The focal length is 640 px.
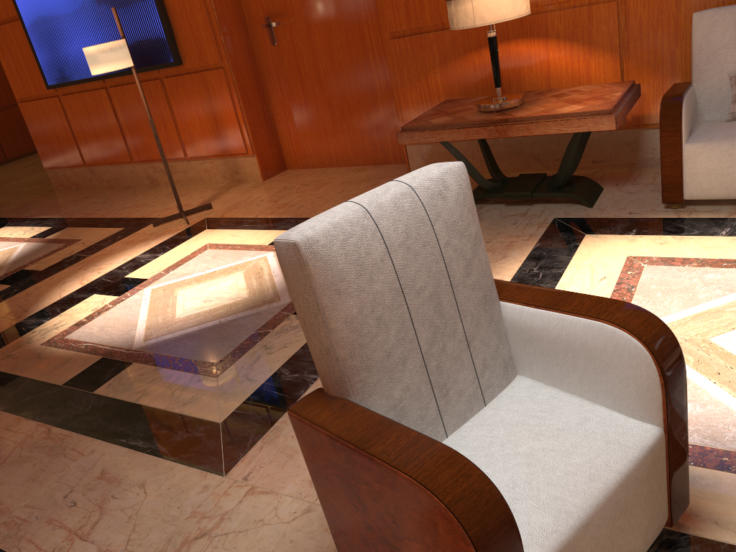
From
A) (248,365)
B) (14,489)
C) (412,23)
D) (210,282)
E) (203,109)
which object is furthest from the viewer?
(203,109)

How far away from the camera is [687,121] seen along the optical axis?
10.6ft

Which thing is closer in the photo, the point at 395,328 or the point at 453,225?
the point at 395,328

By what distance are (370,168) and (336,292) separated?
4.20m

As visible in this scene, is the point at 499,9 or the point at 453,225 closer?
the point at 453,225

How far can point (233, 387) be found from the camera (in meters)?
2.67

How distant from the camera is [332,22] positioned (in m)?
5.16

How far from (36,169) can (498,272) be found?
8.40 meters

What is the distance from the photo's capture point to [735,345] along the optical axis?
7.37 feet

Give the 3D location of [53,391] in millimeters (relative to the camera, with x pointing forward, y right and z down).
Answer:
(2967, -1465, 656)

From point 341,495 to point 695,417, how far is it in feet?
3.96

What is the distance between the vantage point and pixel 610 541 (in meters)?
1.33

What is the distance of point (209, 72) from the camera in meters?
5.54

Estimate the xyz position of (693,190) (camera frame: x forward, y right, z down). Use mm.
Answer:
(3297, 1688, -309)

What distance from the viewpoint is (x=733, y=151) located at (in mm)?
3126

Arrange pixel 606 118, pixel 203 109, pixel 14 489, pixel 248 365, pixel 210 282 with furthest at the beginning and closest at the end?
1. pixel 203 109
2. pixel 210 282
3. pixel 606 118
4. pixel 248 365
5. pixel 14 489

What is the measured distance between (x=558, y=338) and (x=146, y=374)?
2.05 meters

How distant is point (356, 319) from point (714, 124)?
2.80 meters

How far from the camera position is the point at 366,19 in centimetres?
500

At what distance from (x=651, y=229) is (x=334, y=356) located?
7.90 feet

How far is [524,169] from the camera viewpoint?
454 cm

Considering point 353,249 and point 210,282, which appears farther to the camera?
point 210,282

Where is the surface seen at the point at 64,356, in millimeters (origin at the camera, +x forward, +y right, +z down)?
(3293, -1570, 546)
